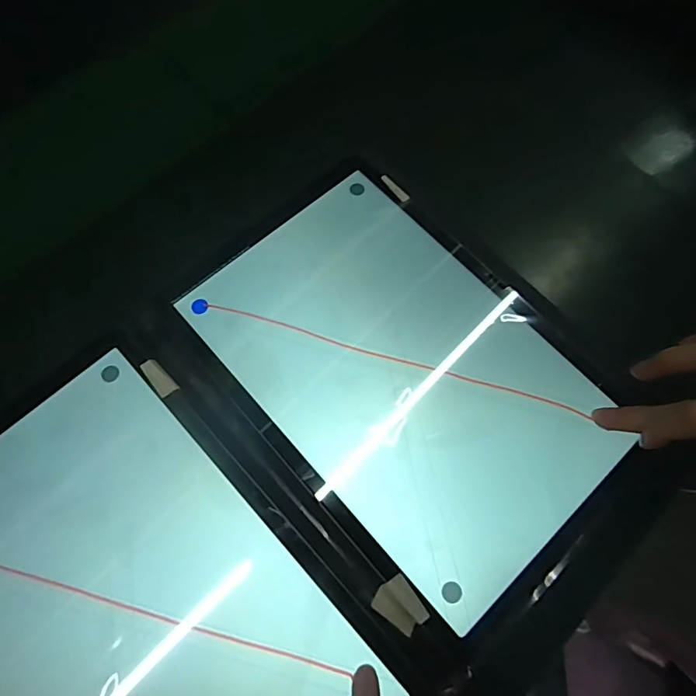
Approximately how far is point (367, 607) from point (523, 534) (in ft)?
0.284

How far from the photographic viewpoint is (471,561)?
0.248 meters

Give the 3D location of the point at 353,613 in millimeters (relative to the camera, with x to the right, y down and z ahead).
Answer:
(3, 127, 238)

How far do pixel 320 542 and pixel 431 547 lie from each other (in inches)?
2.20

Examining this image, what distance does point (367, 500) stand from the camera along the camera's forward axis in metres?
0.257

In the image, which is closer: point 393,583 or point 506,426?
point 393,583

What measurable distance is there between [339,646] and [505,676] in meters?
0.243

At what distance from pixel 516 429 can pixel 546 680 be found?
261mm

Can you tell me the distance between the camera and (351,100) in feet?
1.372

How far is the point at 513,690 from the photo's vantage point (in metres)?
0.392

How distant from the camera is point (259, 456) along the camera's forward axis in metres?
0.263

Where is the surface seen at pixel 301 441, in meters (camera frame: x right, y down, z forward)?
(-0.025, 0.050, 0.266)

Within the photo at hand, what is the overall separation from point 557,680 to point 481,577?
233 millimetres

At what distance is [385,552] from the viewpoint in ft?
0.814

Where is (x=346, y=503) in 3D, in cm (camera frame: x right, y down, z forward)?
(-0.1, 8.0, 25.6)

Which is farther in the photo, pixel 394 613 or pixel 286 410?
pixel 286 410

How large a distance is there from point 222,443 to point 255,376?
4.1 cm

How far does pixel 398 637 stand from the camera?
237 mm

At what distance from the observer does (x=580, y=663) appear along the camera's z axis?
402 millimetres

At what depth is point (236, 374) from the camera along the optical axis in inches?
10.91
